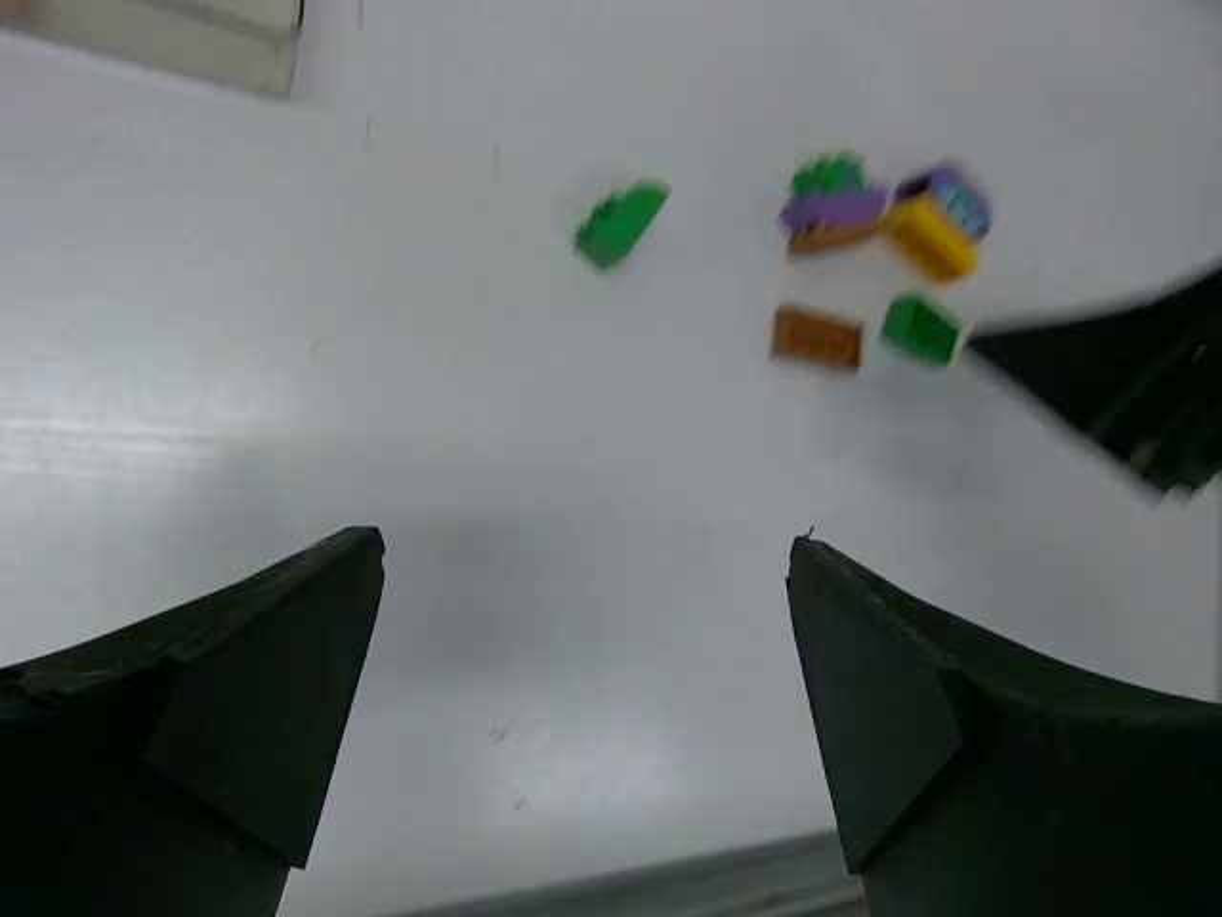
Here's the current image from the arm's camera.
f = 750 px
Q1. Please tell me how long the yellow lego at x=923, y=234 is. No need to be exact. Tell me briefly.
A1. Around 6 cm, longest side.

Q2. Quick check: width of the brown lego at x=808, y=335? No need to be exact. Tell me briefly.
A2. It's about 3 cm across.

